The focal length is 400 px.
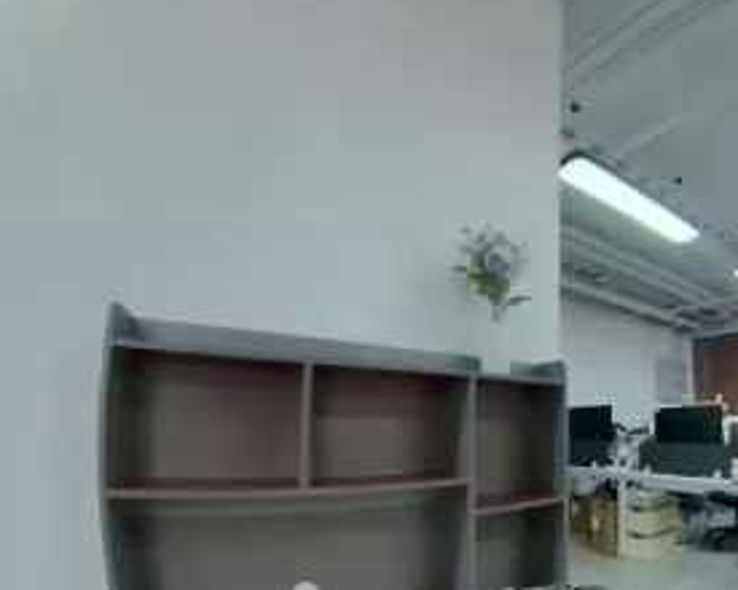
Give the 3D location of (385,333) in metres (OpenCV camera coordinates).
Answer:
(0.032, 0.081, 0.893)

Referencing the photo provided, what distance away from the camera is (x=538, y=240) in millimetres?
1082

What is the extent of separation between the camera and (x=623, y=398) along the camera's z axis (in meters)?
3.715

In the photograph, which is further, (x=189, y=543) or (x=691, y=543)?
(x=691, y=543)

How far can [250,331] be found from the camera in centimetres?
81.7

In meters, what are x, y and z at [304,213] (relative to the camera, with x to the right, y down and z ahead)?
(-0.134, -0.168, 0.912)

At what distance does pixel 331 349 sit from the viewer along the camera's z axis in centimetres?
84.5

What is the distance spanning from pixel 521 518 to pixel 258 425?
25.07 inches

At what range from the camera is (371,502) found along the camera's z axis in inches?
30.72

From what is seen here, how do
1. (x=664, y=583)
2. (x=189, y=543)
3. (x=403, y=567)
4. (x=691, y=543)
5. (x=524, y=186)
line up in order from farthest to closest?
(x=691, y=543) → (x=664, y=583) → (x=524, y=186) → (x=403, y=567) → (x=189, y=543)

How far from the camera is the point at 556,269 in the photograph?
1.078 metres

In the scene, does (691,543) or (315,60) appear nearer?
(315,60)

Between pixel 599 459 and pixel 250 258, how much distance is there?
9.946 ft

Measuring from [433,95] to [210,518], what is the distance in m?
1.085

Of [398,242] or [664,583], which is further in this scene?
[664,583]

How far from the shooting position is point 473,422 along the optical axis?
0.749m

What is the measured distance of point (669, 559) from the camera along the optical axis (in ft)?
6.488

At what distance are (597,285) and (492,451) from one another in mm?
3652

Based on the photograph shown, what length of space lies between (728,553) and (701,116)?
317.0cm

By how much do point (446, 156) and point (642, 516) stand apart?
9.582 ft

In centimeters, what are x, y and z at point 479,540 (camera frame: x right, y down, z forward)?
(21.4, 55.9, 80.5)

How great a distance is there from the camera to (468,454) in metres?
0.735

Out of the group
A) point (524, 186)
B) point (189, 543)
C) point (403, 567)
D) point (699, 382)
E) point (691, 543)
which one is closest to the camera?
point (189, 543)
